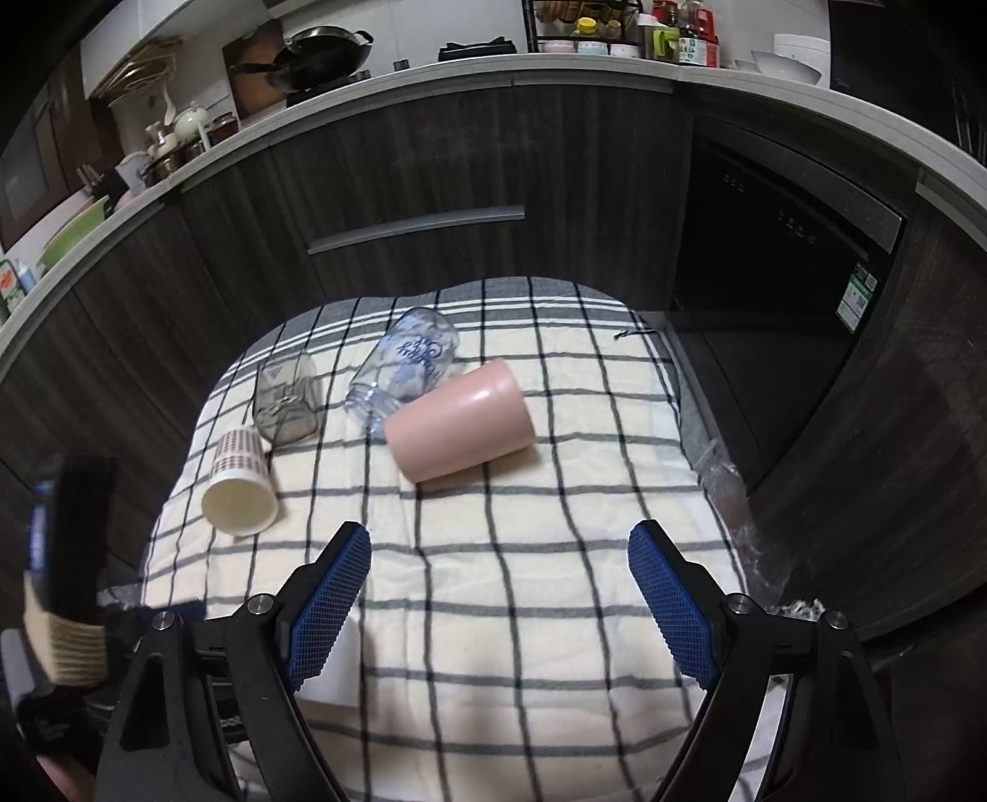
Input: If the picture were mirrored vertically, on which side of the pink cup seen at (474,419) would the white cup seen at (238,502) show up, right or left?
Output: left
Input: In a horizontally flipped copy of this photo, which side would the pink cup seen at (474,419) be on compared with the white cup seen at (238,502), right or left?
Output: left
